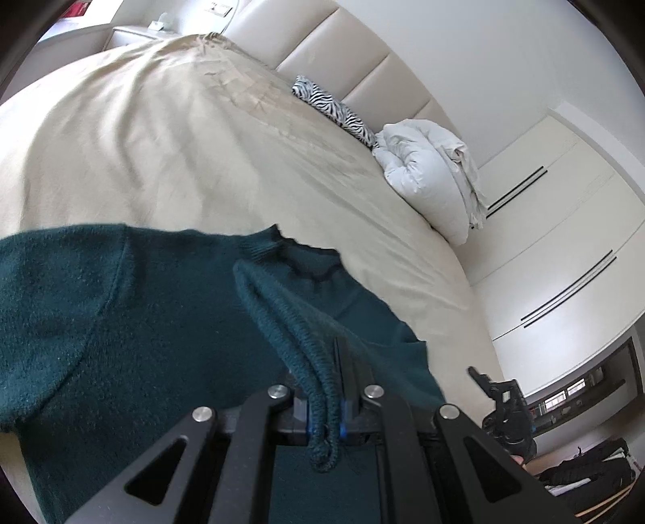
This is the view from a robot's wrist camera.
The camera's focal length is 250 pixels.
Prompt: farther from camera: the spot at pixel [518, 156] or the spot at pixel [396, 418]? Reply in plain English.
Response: It would be the spot at pixel [518, 156].

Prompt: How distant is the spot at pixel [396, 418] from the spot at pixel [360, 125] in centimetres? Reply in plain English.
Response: That's roughly 148.5 cm.

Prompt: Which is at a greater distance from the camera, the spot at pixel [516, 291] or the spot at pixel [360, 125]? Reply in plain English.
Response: the spot at pixel [516, 291]

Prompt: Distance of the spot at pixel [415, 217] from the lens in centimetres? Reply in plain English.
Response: That's 106.8 cm.

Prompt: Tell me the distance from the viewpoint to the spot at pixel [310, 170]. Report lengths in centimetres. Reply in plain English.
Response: The spot at pixel [310, 170] sits about 56.9 cm away.

